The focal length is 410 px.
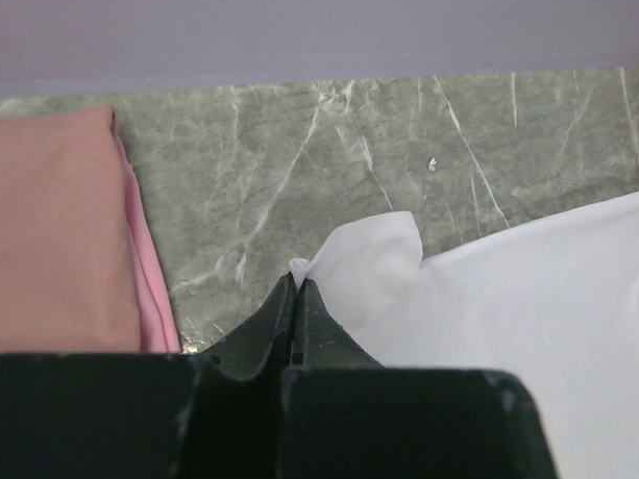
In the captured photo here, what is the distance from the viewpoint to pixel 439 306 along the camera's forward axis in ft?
1.048

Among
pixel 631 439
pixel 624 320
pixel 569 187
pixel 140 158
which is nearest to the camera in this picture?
pixel 140 158

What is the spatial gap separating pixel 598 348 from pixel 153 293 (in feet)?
1.172

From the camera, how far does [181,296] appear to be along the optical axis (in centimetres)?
28.2

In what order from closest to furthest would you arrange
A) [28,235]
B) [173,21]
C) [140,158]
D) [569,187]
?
[28,235], [173,21], [140,158], [569,187]

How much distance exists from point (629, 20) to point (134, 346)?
1.627ft

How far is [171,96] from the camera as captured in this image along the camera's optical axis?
322 mm

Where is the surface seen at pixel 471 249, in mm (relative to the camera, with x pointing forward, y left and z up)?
(339, -126, -8)

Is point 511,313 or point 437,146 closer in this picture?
point 511,313

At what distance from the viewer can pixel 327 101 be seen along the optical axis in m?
0.354

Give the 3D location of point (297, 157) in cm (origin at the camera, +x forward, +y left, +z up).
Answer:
(33.2, 1.8, 6.7)

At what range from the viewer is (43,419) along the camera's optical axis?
3.1 centimetres

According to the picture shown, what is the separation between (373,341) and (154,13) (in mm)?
265

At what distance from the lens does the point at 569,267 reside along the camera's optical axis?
13.97 inches

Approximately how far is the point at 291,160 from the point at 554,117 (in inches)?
10.99

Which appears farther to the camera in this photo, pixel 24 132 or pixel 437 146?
pixel 437 146

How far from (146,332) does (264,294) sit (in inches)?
3.27

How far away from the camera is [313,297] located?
4.76 inches

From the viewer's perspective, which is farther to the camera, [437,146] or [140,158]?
[437,146]

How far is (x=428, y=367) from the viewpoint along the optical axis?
0.293 m

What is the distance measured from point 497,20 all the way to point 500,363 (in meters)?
0.280

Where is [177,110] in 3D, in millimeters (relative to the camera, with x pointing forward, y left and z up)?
(319, 112, 101)

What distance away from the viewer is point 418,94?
379mm
